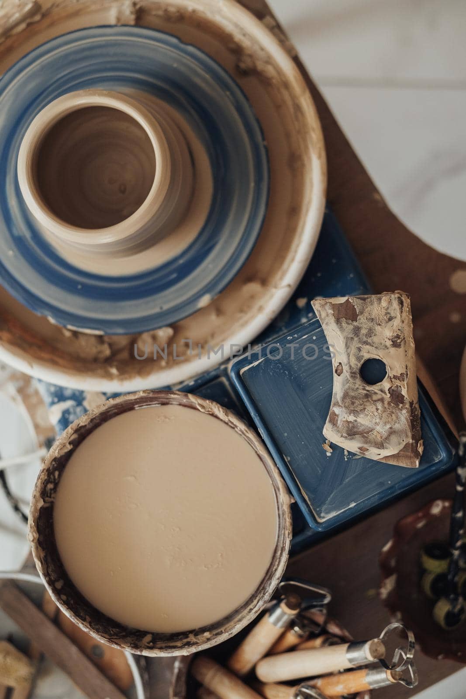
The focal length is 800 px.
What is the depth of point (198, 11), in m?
0.78
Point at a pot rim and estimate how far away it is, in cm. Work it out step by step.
Position in the image: (37, 140)
Endpoints: (81, 90), (101, 244)
Size in pixels = √((101 − 81)² + (244 − 90)²) = 155 px
Real size ≈ 13.2 cm
Distance = focal length × real size / size in pixels = 800 × 13.2 / 155 = 68.1 cm
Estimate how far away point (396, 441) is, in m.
0.67
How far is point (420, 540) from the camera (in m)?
0.82
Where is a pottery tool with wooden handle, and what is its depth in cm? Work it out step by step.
Position in the image: (337, 658)
Endpoints: (256, 672), (414, 644)
Size in pixels = √((414 − 256)² + (672 − 644)²) = 160 px
Real size ≈ 14.5 cm
Distance = focal length × real size / size in pixels = 800 × 14.5 / 160 = 72.5 cm
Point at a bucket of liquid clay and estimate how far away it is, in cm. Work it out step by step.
Position in the image: (159, 524)
Endpoints: (102, 404), (218, 641)
Size in pixels = √((218 − 102)² + (641 − 404)²) = 264 px
Real size ≈ 23.9 cm
Distance = focal length × real size / size in pixels = 800 × 23.9 / 264 = 72.4 cm
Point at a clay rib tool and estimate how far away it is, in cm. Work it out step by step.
Position in the image: (381, 396)
Endpoints: (361, 297), (386, 462)
Size in pixels = √((386 − 361)² + (462 − 297)²) = 167 px
Real size ≈ 13.7 cm
Distance = focal length × real size / size in pixels = 800 × 13.7 / 167 = 65.6 cm
